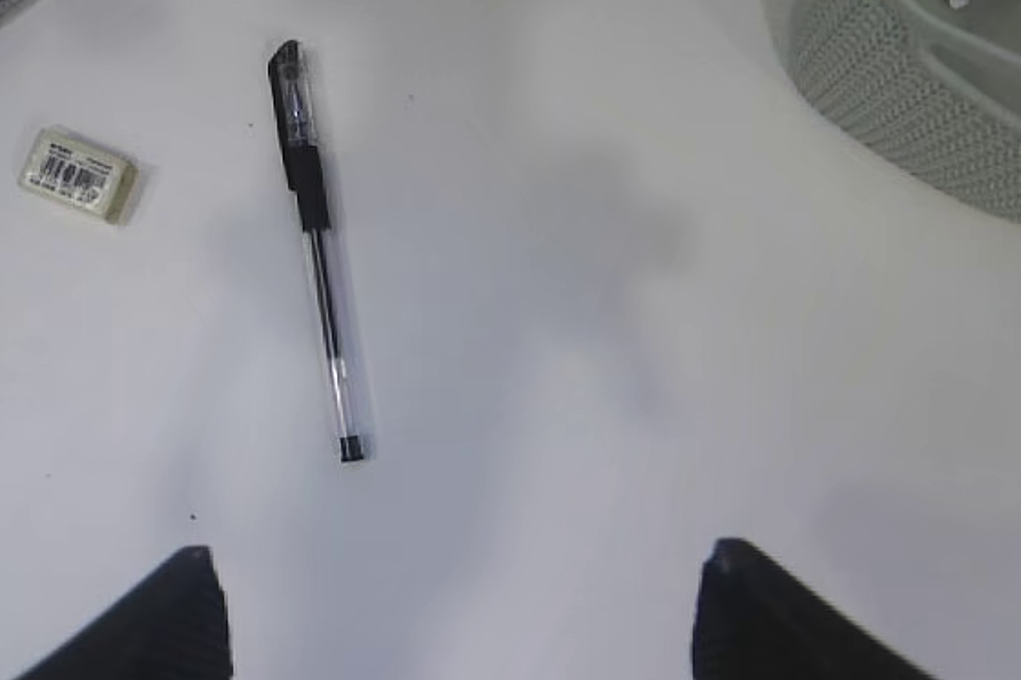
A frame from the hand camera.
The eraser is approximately 0.9 inches in width.
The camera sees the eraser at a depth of 12.3 inches.
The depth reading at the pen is 12.6 inches.
